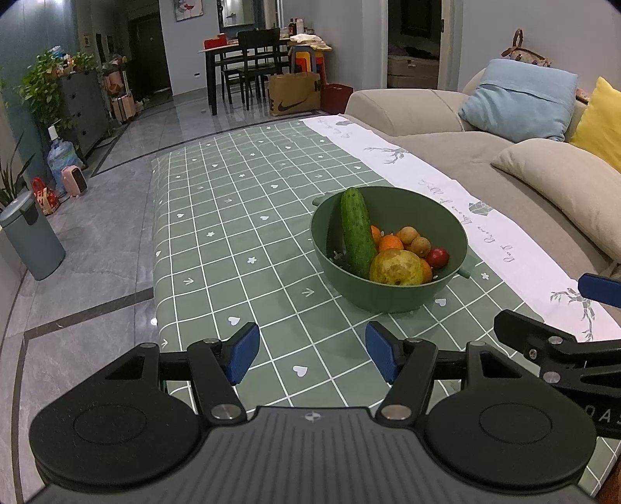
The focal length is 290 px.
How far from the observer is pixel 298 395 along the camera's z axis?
273 millimetres

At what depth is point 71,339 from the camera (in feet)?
2.455

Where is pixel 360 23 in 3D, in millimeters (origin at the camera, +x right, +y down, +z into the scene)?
(401, -1951, 1785)

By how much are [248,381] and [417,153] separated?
0.675m

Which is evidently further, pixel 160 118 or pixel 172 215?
pixel 160 118

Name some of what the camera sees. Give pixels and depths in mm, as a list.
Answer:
- cucumber (357, 233): 358 mm
- green checked tablecloth (233, 240): 455 mm
- yellowish pear (396, 268): 287 mm
- red tomato (437, 257): 349 mm
- green bowl (446, 217): 358 mm

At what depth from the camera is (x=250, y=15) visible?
344.7 centimetres

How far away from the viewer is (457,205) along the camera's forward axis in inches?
20.11

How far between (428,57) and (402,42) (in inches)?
23.89

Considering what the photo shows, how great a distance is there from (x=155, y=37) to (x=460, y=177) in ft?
18.140

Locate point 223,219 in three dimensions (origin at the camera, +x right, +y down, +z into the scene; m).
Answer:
(-0.158, -0.071, 0.500)

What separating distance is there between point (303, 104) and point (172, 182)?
2096 mm

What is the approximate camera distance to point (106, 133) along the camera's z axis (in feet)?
8.617

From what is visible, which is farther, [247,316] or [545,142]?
[545,142]

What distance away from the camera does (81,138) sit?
1.909m

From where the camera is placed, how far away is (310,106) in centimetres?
236.9

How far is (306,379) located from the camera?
28.6 cm

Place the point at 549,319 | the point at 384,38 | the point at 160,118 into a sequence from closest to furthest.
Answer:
the point at 549,319 < the point at 384,38 < the point at 160,118
